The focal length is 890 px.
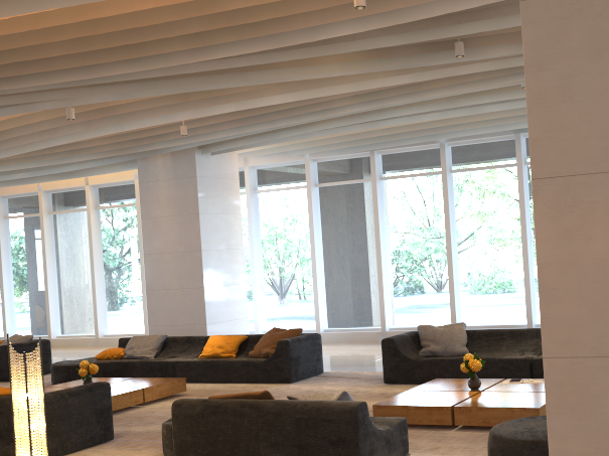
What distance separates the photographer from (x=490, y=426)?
25.3ft

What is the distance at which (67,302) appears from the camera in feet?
66.9

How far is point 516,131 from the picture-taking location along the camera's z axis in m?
14.9

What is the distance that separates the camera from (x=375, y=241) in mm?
16290

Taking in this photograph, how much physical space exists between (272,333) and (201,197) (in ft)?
12.1

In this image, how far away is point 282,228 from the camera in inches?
691

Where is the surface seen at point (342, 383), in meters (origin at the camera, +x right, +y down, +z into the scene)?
(0.49, 1.98, 11.36)

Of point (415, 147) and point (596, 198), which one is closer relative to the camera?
point (596, 198)

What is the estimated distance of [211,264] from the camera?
608 inches

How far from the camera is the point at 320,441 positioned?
6.44 metres

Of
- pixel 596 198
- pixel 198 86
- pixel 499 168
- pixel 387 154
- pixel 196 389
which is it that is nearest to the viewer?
pixel 596 198

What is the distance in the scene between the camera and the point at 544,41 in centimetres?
305

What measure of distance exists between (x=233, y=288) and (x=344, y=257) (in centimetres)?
228

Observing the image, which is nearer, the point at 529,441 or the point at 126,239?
the point at 529,441

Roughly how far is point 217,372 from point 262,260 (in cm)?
577

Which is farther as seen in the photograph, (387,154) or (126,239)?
(126,239)

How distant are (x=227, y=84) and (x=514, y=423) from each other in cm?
503

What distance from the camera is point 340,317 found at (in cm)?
1692

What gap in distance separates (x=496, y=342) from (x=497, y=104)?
3.42 meters

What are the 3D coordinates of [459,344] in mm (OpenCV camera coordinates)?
(1924, 1451, 10941)

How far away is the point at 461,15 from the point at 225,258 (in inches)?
349

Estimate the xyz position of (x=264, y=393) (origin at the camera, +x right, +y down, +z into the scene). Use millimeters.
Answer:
(-307, 1266, 6857)

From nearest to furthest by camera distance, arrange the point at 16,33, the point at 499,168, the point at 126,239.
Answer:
the point at 16,33, the point at 499,168, the point at 126,239
